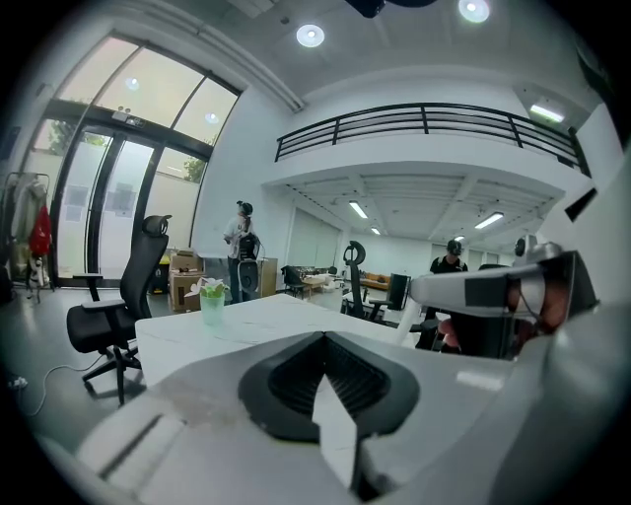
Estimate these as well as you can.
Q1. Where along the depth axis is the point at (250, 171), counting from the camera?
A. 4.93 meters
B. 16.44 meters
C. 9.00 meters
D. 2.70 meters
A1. D

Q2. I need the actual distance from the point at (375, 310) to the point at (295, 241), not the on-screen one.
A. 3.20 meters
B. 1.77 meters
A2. A

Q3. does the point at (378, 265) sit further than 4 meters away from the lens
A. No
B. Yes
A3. B

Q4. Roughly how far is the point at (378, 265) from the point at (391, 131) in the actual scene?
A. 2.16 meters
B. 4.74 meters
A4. B

